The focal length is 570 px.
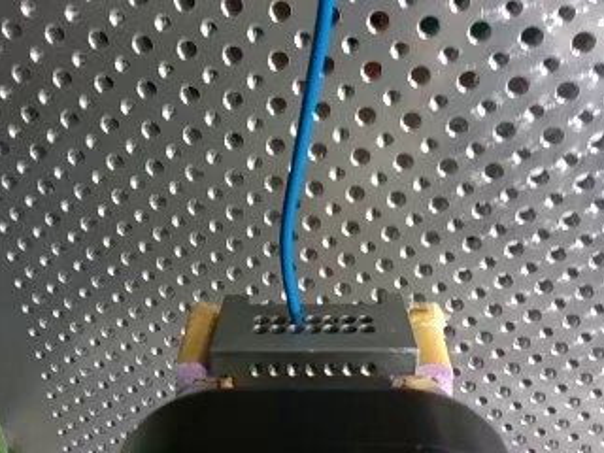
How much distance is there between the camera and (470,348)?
1.029 feet

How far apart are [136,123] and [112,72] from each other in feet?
0.081

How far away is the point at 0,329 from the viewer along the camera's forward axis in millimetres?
361

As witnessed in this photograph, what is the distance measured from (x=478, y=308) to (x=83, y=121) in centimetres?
21.9

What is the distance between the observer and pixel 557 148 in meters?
0.242

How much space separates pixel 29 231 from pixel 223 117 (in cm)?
13.5

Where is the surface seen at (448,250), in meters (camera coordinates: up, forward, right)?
(-0.012, 0.283, 0.073)

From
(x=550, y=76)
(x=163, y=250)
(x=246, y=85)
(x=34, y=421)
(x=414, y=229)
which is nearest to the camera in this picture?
(x=550, y=76)

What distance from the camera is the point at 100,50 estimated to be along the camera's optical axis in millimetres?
254

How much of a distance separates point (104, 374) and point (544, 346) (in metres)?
0.269

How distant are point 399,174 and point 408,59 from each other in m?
0.053

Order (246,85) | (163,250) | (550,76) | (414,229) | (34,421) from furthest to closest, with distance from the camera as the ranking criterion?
(34,421) → (163,250) → (414,229) → (246,85) → (550,76)

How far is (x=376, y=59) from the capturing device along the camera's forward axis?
0.238 meters

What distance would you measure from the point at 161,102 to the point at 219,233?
7.2 cm

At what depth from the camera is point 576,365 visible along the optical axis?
0.311m

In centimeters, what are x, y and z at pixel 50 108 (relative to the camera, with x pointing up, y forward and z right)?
(5.5, 27.1, -11.8)

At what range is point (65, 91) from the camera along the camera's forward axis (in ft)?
0.874

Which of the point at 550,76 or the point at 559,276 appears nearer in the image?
the point at 550,76

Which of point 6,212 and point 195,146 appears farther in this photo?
point 6,212

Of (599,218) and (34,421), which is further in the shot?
(34,421)

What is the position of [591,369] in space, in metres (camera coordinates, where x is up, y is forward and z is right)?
(-0.078, 0.309, 0.159)

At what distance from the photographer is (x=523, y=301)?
29.3 cm

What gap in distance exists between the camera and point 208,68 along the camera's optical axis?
0.251 metres
